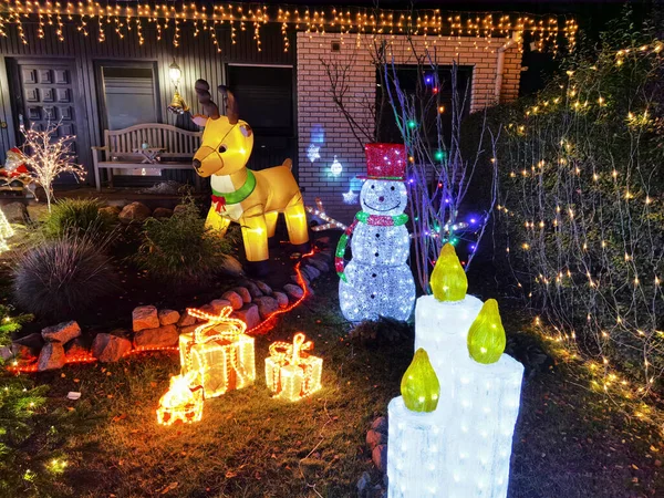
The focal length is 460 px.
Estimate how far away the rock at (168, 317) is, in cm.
441.8
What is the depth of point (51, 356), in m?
3.945
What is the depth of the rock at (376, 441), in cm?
312.1
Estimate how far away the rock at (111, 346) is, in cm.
412.1
